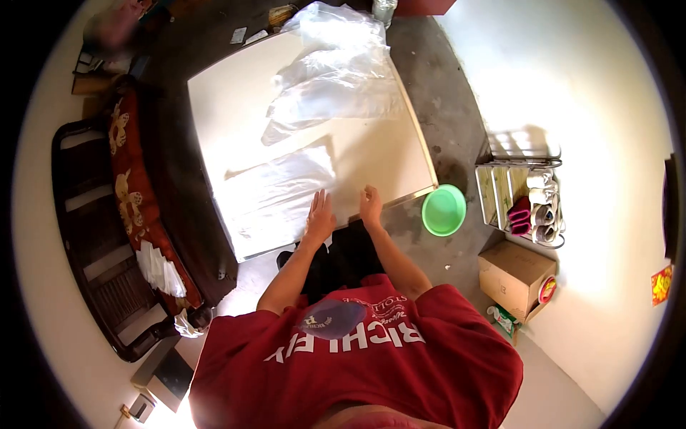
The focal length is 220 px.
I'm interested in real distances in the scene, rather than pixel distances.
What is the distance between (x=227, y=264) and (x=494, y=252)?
258.4cm

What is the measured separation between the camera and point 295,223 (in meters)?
0.754

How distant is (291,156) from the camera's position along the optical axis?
28.00 inches

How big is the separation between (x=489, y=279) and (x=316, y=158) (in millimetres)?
1438

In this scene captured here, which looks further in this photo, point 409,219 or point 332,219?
point 409,219

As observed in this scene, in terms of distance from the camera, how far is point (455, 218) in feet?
4.238

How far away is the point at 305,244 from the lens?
549 mm

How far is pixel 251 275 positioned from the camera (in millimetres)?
1369

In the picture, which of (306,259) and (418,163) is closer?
(306,259)

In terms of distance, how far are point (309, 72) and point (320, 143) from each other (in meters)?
0.262

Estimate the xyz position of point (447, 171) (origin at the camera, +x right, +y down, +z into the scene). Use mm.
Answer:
(705, -264, 1362)

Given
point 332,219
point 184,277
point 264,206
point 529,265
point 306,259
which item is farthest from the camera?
point 529,265

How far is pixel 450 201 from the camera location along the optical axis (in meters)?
1.255

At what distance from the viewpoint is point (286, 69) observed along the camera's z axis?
63.8cm

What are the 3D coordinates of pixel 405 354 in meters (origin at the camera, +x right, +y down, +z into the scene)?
(0.076, 0.179, 0.221)

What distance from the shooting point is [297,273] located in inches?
19.00

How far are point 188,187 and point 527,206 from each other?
82.66 inches

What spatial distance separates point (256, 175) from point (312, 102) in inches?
12.40

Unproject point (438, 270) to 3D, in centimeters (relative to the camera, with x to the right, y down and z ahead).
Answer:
(68.3, 43.7, 143.7)

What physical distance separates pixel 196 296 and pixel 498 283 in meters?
1.914

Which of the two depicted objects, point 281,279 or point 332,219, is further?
point 332,219

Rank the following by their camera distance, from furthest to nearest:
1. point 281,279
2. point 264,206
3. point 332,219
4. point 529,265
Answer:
point 529,265 → point 264,206 → point 332,219 → point 281,279

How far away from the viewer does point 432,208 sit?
125.6 cm
